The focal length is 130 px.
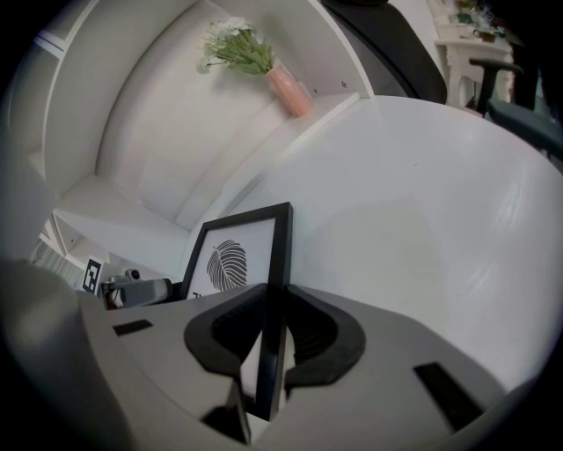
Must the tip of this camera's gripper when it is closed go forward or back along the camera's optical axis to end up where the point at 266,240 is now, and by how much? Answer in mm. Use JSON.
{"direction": "forward", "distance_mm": 27}

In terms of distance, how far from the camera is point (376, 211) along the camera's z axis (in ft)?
0.30

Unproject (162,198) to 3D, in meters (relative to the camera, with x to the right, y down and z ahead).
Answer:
(-0.461, -0.094, 0.417)

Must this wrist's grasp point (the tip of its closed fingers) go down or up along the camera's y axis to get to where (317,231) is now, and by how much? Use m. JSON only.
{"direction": "up", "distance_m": 0.045}

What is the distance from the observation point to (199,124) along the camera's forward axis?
312 millimetres

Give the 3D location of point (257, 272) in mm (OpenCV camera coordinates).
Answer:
(-22, 48, 123)

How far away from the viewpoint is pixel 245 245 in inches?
5.51

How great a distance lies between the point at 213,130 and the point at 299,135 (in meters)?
0.29

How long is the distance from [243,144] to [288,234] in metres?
0.37

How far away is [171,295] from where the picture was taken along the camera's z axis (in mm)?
116

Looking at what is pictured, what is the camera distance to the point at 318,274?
0.10m

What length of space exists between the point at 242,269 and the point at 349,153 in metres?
0.18

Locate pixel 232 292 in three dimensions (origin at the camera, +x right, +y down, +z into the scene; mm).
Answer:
(-36, 53, 91)

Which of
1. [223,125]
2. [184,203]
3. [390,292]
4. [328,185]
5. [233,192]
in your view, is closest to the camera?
[390,292]

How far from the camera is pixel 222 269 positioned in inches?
5.42

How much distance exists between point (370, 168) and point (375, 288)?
0.354 feet

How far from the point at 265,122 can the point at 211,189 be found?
11.37 inches

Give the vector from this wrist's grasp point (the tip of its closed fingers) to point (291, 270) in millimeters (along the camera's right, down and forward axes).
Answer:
(17, -9, 10)

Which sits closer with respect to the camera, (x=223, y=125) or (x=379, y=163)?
(x=379, y=163)

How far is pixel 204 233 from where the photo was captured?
0.577 feet

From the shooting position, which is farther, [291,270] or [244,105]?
[244,105]

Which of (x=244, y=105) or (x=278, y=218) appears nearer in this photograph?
(x=278, y=218)

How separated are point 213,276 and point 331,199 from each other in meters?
0.15

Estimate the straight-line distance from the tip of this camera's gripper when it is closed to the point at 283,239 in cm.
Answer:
4.4

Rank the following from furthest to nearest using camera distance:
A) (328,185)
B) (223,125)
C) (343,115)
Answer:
1. (223,125)
2. (343,115)
3. (328,185)

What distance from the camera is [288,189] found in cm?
18.2

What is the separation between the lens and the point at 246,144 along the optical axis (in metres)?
0.38
